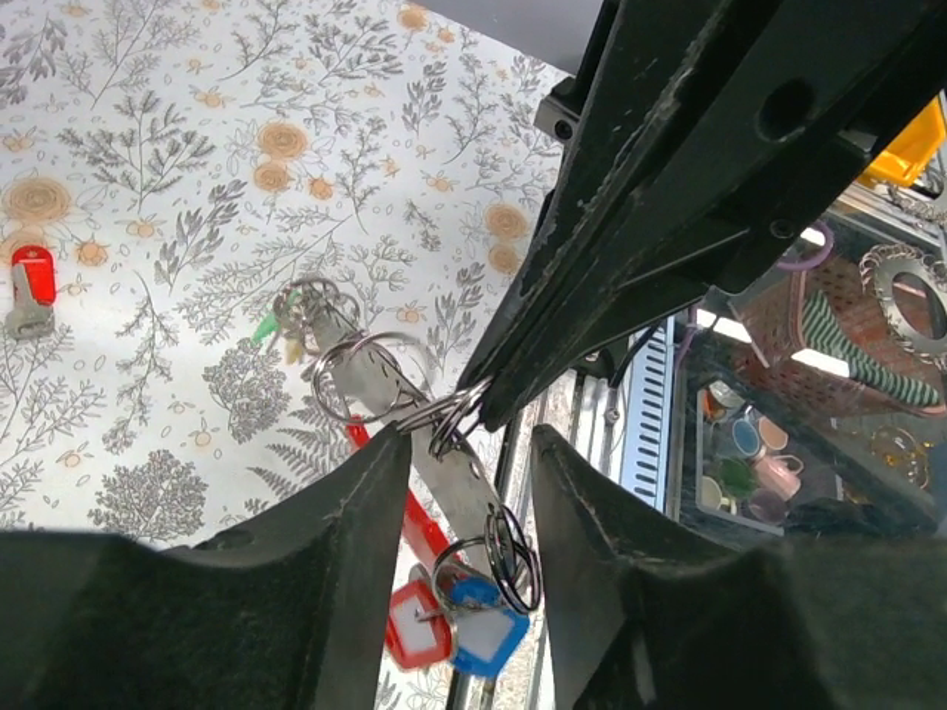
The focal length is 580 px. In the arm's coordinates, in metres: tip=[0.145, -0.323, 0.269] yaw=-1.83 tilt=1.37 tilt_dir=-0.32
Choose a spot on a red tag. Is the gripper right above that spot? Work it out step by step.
Red tag: pixel (34, 258)
Spot straight below the gripper: (462, 434)
Error right in the image ≈ -0.226 m
Error up in the image ≈ 0.183 m
Image right, in the arm's axes = (cos(yaw), sin(yaw)) = (cos(-1.83), sin(-1.83)) = (-0.256, -0.967)
Image up, in the arm's axes = (-sin(yaw), cos(yaw)) = (0.967, -0.256)
Move = error right × image right + error up × image up = -0.226 × (-0.256, -0.967) + 0.183 × (0.967, -0.256) = (0.235, 0.172) m
Goal = tip + move = (0.145, -0.323) + (0.235, 0.172) = (0.380, -0.151) m
Length of the move = √(0.235² + 0.172²) = 0.291 m
Lined up (within 0.02 m)? 0.291 ≥ 0.02, so no
